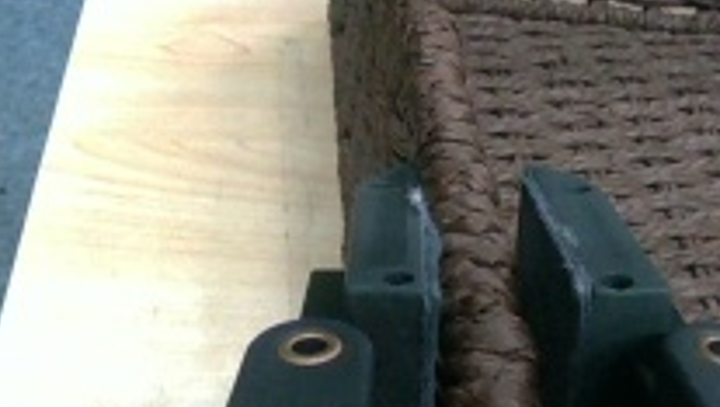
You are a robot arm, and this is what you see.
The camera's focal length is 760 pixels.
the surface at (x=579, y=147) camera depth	254 millimeters
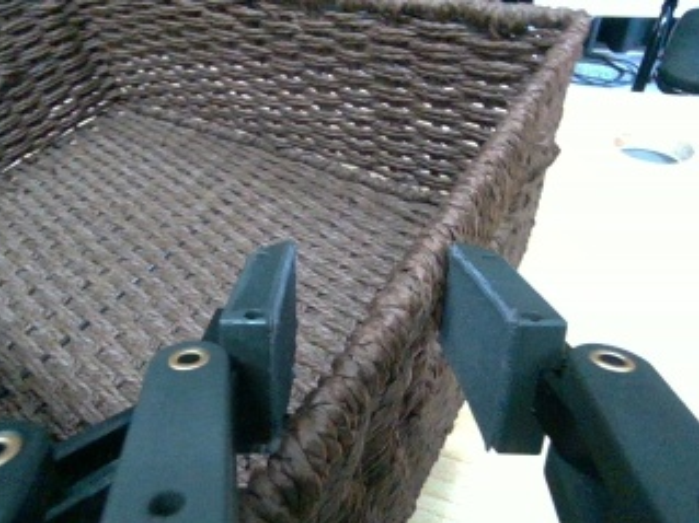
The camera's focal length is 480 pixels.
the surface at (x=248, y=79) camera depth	309 millimeters
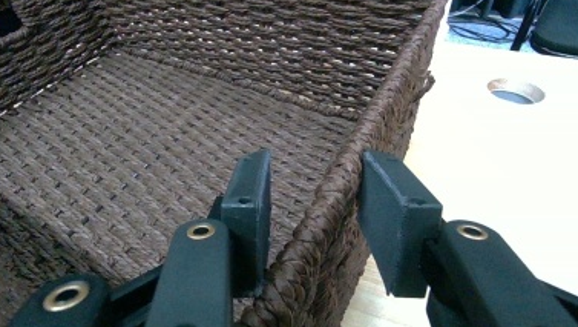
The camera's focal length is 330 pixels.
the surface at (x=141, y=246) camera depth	210 millimeters
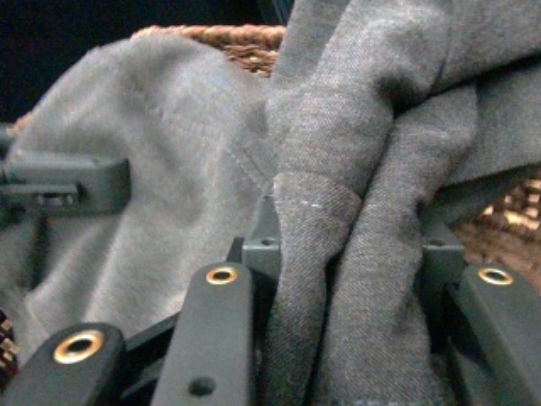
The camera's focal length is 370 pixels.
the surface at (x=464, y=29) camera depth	82 millimeters
